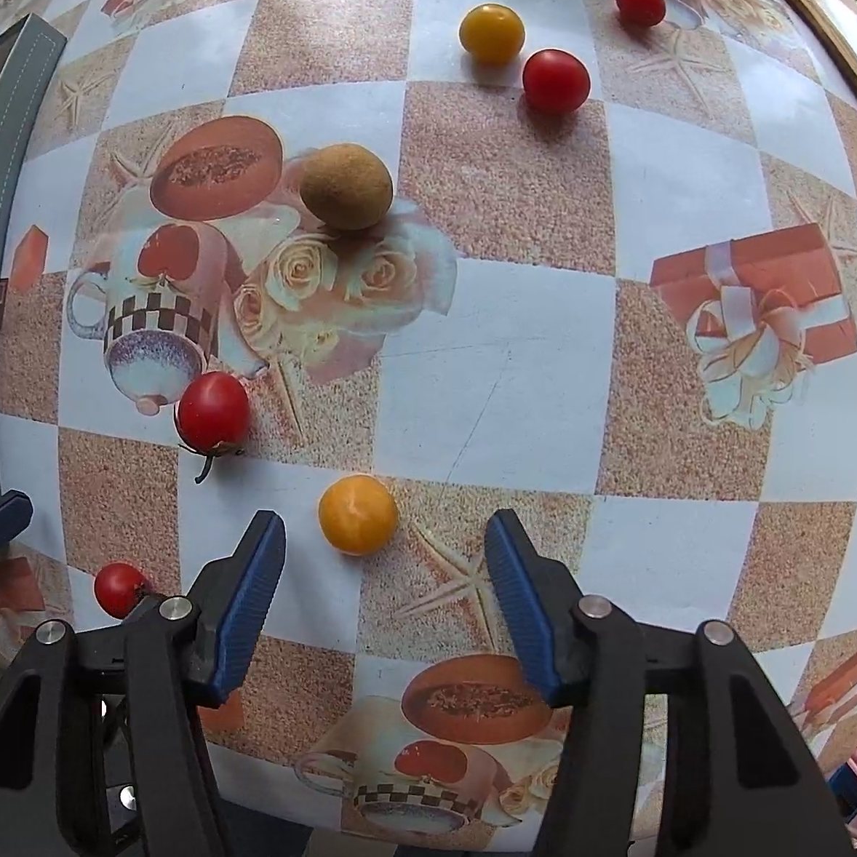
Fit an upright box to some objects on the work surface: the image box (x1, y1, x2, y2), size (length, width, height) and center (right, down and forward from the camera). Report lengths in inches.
orange fruit: [319, 474, 398, 556]; [0.8, 0.8, 0.7]; [-0.7, 0.9, 4.7] in

